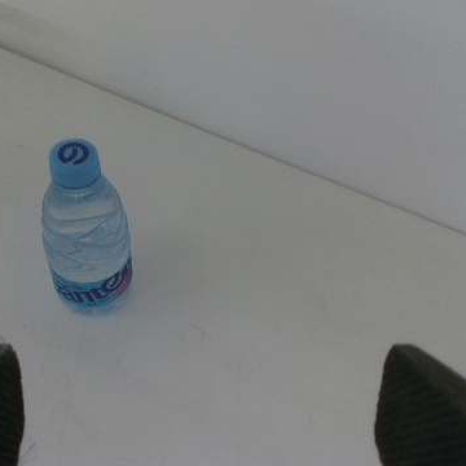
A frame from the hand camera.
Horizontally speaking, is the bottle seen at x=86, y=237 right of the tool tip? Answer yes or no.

no

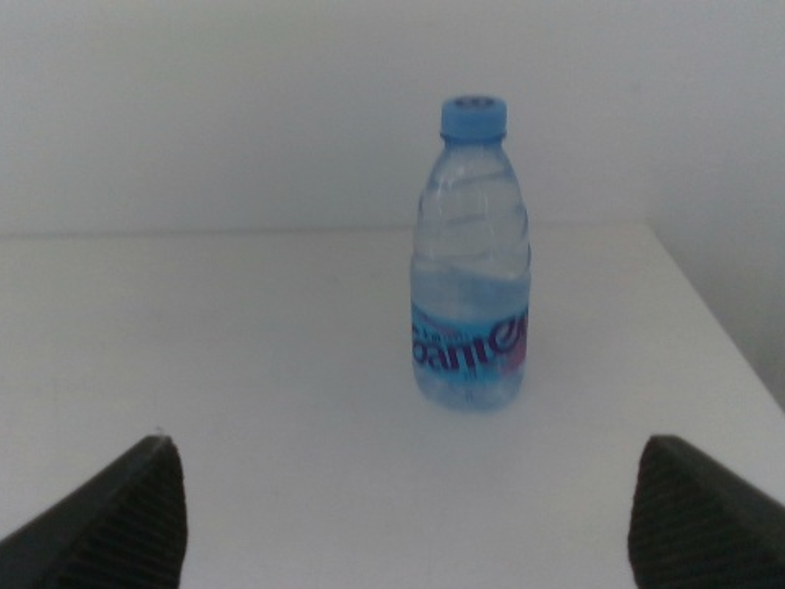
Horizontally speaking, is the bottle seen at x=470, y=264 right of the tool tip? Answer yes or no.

yes

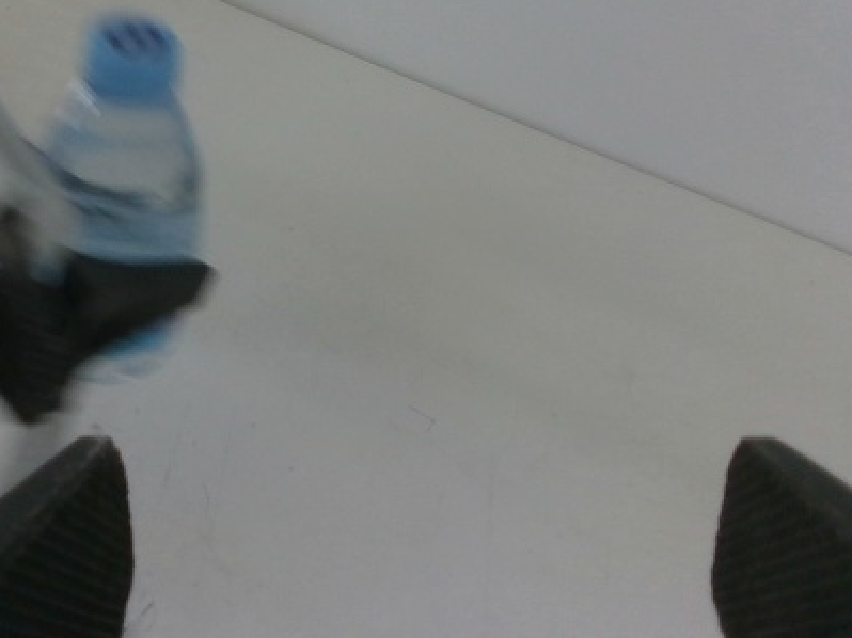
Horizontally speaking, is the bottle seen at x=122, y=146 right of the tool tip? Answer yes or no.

no

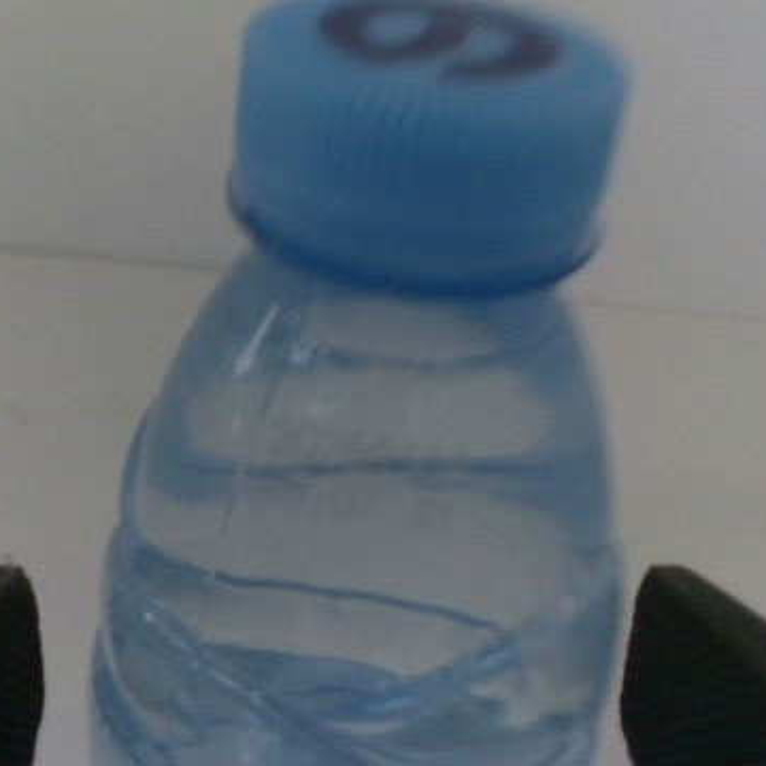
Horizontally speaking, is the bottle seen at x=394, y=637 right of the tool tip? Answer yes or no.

yes

